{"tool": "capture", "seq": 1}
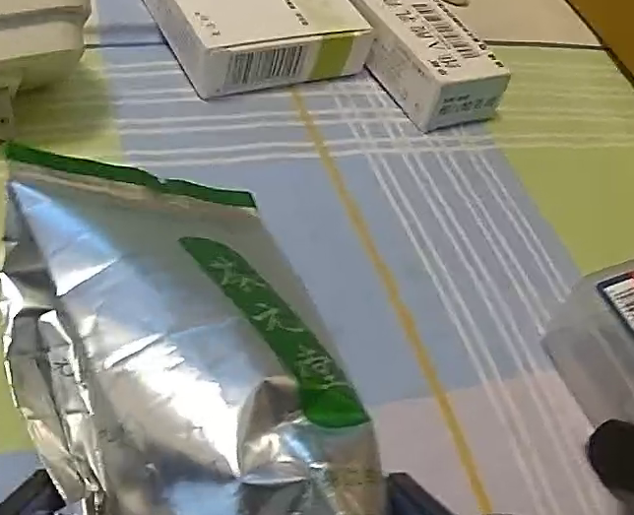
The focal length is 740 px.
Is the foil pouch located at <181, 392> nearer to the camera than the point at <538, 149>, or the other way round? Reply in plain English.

Looks like the foil pouch located at <181, 392>.

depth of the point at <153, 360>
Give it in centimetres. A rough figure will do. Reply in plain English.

Around 13 centimeters.

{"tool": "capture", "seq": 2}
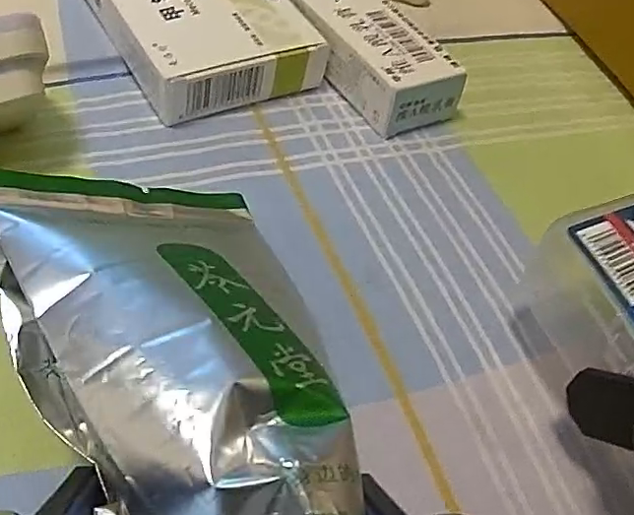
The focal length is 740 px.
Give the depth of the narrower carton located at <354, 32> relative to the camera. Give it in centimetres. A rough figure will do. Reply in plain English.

That's 29 centimeters.

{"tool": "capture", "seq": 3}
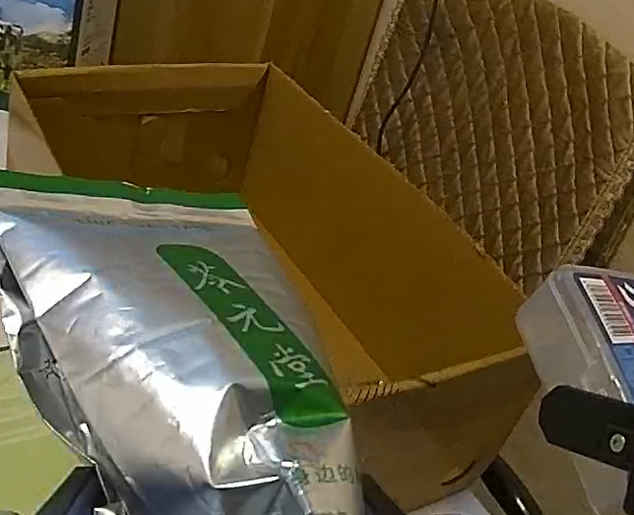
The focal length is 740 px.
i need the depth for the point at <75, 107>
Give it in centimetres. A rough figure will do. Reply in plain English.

Depth: 50 centimeters.

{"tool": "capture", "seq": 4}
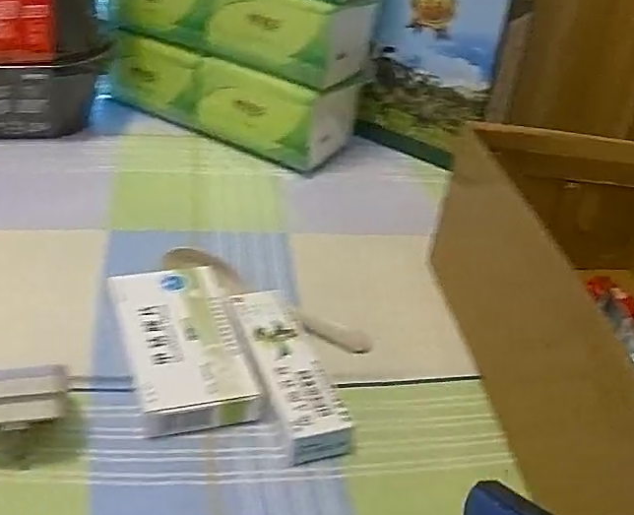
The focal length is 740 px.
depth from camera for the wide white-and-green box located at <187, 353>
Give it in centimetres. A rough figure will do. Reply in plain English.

Looks like 44 centimeters.

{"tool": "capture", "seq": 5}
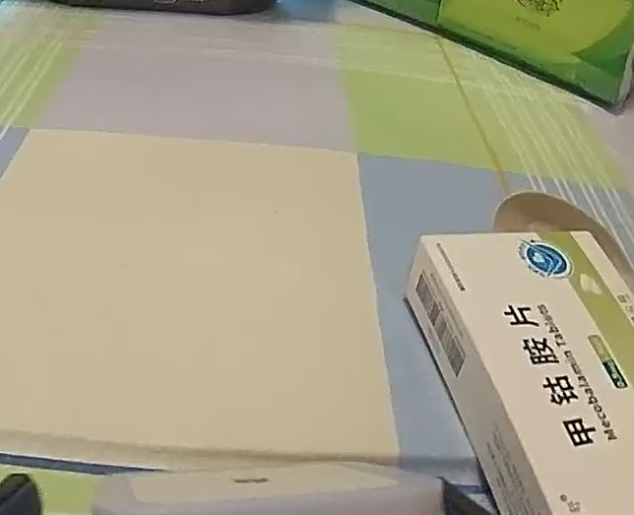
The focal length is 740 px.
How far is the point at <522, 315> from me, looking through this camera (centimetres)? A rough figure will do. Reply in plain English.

Approximately 21 centimeters.

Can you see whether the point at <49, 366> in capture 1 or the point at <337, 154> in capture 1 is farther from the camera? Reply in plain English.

Looks like the point at <337, 154> in capture 1.

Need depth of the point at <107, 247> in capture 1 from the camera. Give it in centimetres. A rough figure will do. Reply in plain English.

Approximately 15 centimeters.

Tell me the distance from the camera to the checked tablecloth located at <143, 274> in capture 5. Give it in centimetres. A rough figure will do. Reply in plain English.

Around 24 centimeters.

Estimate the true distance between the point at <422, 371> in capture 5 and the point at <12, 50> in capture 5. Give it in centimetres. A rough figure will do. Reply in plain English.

28 centimeters

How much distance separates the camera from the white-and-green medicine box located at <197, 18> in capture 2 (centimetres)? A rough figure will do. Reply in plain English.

The white-and-green medicine box located at <197, 18> in capture 2 sits about 28 centimeters away.

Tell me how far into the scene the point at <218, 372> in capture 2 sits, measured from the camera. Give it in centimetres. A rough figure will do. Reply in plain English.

Estimated at 13 centimeters.

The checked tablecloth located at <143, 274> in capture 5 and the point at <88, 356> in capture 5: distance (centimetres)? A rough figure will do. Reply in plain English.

Close to 4 centimeters.

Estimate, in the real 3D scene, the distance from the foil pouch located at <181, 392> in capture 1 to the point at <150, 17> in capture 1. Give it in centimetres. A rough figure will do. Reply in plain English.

approx 21 centimeters

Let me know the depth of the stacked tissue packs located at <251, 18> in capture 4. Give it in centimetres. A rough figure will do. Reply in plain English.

That's 64 centimeters.

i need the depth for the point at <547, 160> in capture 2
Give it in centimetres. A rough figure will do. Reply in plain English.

It's roughly 30 centimeters from the lens.

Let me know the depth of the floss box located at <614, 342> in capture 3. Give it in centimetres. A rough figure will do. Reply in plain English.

That's 22 centimeters.

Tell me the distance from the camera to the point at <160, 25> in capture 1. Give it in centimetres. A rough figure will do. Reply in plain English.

Approximately 28 centimeters.

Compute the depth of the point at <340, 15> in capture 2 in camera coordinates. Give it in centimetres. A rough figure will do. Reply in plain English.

Roughly 30 centimeters.

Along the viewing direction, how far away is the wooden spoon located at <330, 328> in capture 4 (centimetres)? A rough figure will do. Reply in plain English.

About 51 centimeters.

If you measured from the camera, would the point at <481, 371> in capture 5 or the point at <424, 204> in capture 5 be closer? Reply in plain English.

The point at <481, 371> in capture 5 sits closer.

